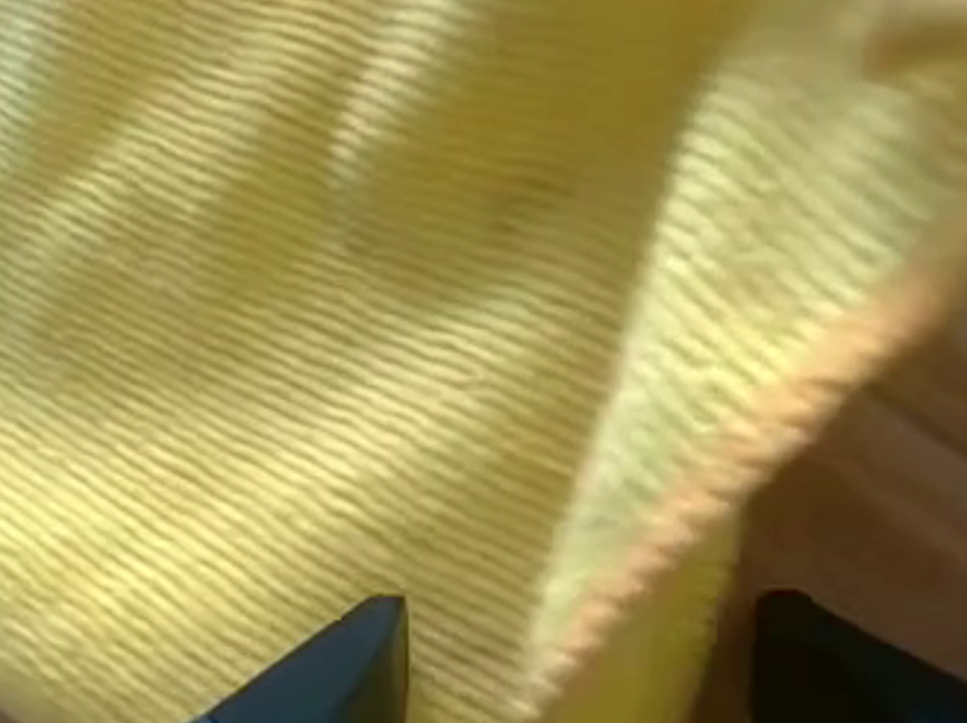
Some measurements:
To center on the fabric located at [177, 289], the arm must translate left.
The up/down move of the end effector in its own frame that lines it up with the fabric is 0.034 meters up.
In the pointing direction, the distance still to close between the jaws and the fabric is 0.031 meters.
